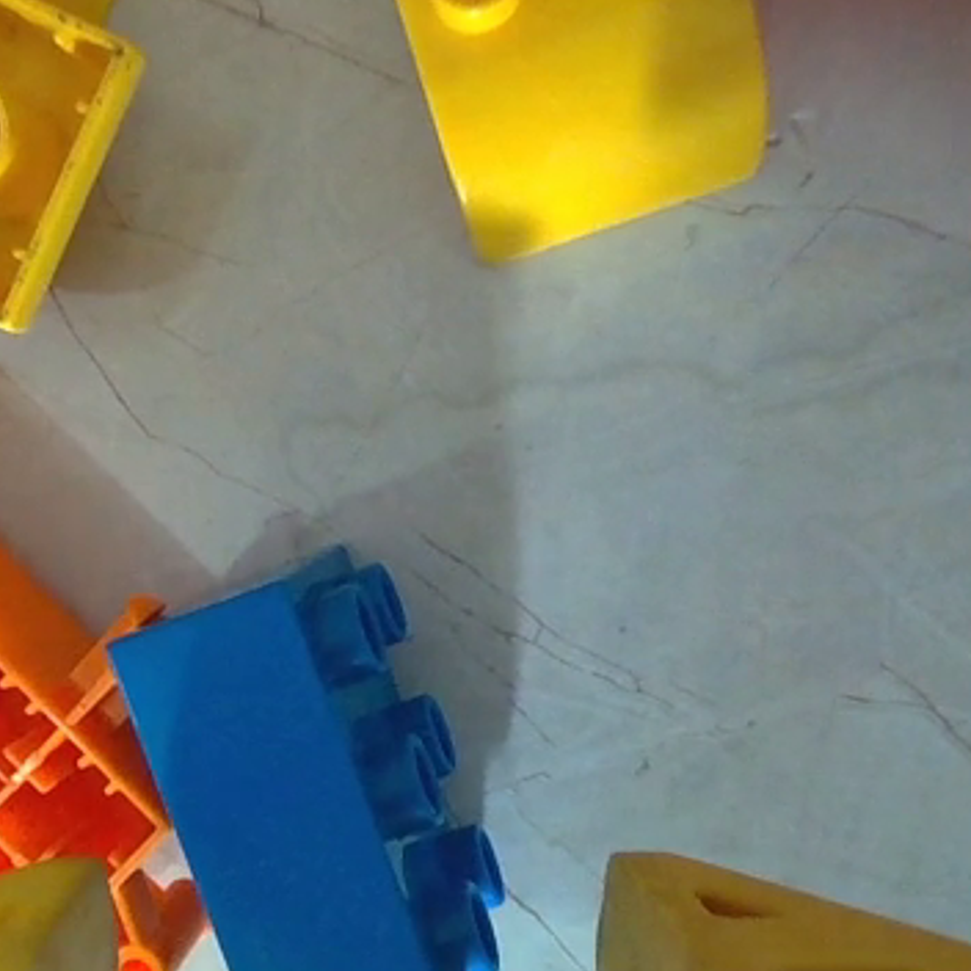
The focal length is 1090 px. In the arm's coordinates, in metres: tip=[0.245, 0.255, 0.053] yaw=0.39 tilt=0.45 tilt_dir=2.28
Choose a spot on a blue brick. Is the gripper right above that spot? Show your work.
Blue brick: pixel (299, 773)
Spot straight below the gripper: (367, 882)
Error right in the picture ≈ -0.007 m
Error up in the picture ≈ 0.010 m
Picture right, in the arm's axes = (cos(yaw), sin(yaw)) = (cos(0.39), sin(0.39)) = (0.925, 0.380)
Picture up, in the arm's axes = (-sin(yaw), cos(yaw)) = (-0.380, 0.925)
Move = error right * picture right + error up * picture up = -0.007 * (0.925, 0.380) + 0.010 * (-0.380, 0.925) = (-0.010, 0.007) m
Target = tip + move = (0.245, 0.255) + (-0.010, 0.007) = (0.235, 0.262) m
Distance to move = sqrt((-0.010)^2 + 0.007^2) = 0.012 m
Lined up (within 0.02 m)? 0.012 < 0.02, so yes
